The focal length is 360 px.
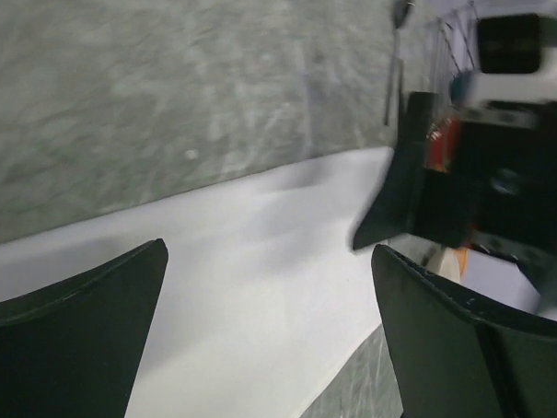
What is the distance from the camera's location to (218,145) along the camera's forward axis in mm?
265

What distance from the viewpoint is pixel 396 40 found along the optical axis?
1.786 feet

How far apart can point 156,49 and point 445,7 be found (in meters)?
0.664

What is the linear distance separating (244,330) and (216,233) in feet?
0.276

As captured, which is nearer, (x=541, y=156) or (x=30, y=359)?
(x=30, y=359)

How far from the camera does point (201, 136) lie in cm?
25.2

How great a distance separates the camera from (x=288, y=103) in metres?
0.331

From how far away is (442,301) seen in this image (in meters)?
0.087

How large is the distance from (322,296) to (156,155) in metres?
0.233

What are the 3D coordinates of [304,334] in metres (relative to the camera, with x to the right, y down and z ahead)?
(0.025, 0.123, 0.351)

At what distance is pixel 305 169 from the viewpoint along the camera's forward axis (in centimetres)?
35.4

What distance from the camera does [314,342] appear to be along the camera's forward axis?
366mm

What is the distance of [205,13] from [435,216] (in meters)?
0.215

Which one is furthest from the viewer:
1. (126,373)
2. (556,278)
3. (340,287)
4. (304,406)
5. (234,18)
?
(340,287)

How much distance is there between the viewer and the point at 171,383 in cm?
23.4

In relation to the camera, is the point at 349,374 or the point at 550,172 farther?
the point at 349,374

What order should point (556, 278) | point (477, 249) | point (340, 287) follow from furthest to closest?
point (340, 287) > point (477, 249) > point (556, 278)

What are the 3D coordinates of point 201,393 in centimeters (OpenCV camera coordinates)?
(-5.4, 13.0, 25.3)

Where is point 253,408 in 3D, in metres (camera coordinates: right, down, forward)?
(-0.020, 0.164, 0.295)

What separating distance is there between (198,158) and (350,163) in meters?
0.228

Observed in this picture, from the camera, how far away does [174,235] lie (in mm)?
234

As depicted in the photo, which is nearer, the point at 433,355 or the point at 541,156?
the point at 433,355

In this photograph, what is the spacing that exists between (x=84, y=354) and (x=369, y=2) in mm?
516
